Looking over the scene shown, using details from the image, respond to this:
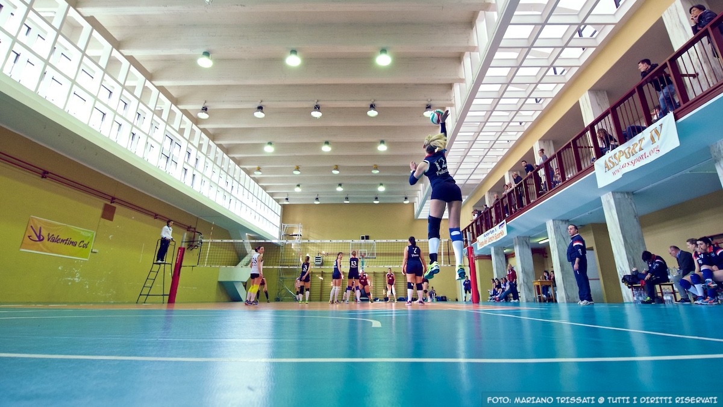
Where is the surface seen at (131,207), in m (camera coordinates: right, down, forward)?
(-8.79, 0.16, 12.21)

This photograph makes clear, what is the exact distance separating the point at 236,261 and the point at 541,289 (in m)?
16.4

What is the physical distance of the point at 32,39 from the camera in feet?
25.5

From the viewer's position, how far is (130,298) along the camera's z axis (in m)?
11.8

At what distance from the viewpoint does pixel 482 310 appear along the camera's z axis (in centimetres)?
450

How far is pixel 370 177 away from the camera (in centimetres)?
1977

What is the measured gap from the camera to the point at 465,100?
32.5ft

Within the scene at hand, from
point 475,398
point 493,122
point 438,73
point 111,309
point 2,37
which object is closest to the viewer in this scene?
point 475,398

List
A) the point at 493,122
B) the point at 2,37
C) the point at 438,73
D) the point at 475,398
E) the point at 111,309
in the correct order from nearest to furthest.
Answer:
the point at 475,398
the point at 111,309
the point at 2,37
the point at 438,73
the point at 493,122

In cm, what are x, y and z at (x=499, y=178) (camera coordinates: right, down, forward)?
(744, -133, 1725)

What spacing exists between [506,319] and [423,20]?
8840 millimetres

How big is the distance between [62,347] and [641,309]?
5.69 meters

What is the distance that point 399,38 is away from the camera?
917 centimetres

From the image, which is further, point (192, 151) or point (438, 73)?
point (192, 151)

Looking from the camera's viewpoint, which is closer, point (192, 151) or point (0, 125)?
point (0, 125)

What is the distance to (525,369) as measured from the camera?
3.16 feet

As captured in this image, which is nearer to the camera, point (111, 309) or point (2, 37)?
point (111, 309)

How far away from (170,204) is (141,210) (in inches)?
64.8

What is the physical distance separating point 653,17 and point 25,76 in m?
15.0

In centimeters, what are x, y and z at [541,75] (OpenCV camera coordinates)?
(570, -404, 1009)

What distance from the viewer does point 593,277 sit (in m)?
12.7

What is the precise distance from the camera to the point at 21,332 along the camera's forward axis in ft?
6.48

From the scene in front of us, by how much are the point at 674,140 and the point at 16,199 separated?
14717 mm
